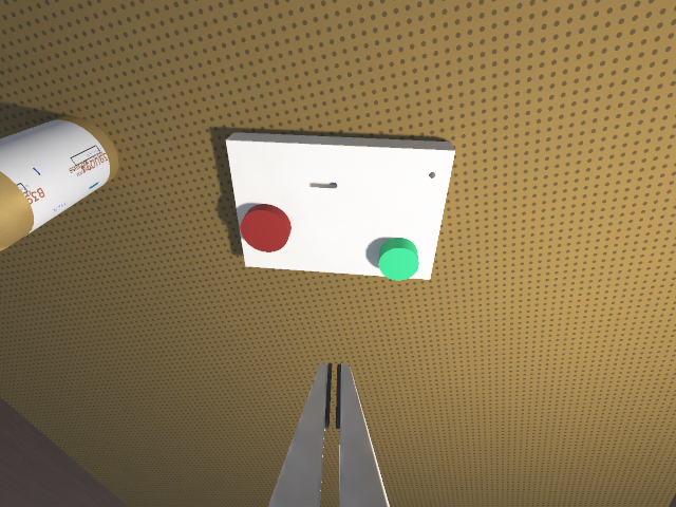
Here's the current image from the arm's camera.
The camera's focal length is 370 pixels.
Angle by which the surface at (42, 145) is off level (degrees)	90
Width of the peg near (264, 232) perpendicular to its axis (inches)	2
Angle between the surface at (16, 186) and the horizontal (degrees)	89
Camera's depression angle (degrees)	55
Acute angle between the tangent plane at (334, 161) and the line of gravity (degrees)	90
